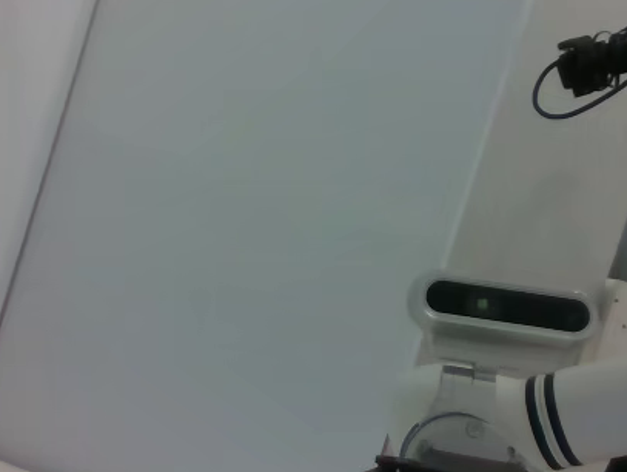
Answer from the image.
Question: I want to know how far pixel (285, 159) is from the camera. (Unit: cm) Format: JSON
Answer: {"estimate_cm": 89.3}

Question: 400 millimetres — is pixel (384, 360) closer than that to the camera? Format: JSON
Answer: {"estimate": false}

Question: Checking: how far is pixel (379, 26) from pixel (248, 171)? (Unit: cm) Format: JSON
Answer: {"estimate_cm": 18.3}

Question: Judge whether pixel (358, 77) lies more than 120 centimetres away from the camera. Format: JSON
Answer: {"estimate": false}

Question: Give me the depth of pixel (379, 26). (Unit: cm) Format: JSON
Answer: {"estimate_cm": 88.2}

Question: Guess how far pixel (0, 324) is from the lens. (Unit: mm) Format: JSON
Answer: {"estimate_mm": 932}

